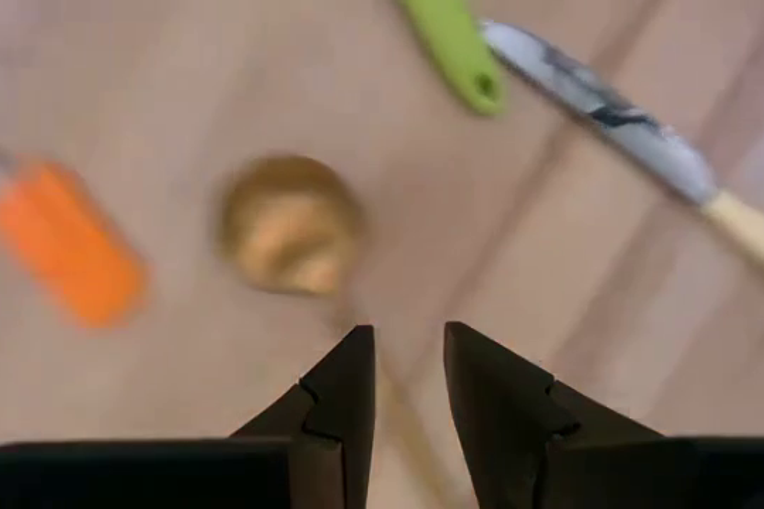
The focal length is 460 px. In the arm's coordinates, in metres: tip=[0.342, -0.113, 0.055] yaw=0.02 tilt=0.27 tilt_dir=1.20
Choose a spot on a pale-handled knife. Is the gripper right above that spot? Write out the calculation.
Pale-handled knife: pixel (654, 142)
Spot straight below the gripper: (372, 292)
Gap right in the picture ≈ 0.106 m
Gap up in the picture ≈ 0.056 m
Picture right, in the arm's axes = (cos(yaw), sin(yaw)) = (cos(0.02), sin(0.02)) = (1.000, 0.020)
Picture up, in the arm's axes = (-sin(yaw), cos(yaw)) = (-0.020, 1.000)
Move = gap right * picture right + gap up * picture up = 0.106 * (1.000, 0.020) + 0.056 * (-0.020, 1.000) = (0.105, 0.058) m
Target = tip + move = (0.342, -0.113) + (0.105, 0.058) = (0.447, -0.055) m
Length of the move = sqrt(0.105^2 + 0.058^2) = 0.120 m
Lined up (within 0.02 m)? 0.120 >= 0.02, so no
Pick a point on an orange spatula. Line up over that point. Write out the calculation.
Orange spatula: pixel (61, 262)
Spot straight below the gripper: (372, 292)
Gap right in the picture ≈ -0.111 m
Gap up in the picture ≈ 0.013 m
Picture right, in the arm's axes = (cos(yaw), sin(yaw)) = (cos(0.02), sin(0.02)) = (1.000, 0.020)
Picture up, in the arm's axes = (-sin(yaw), cos(yaw)) = (-0.020, 1.000)
Move = gap right * picture right + gap up * picture up = -0.111 * (1.000, 0.020) + 0.013 * (-0.020, 1.000) = (-0.111, 0.011) m
Target = tip + move = (0.342, -0.113) + (-0.111, 0.011) = (0.231, -0.102) m
Length of the move = sqrt((-0.111)^2 + 0.011^2) = 0.112 m
Lined up before moving (within 0.02 m)? 0.112 >= 0.02, so no
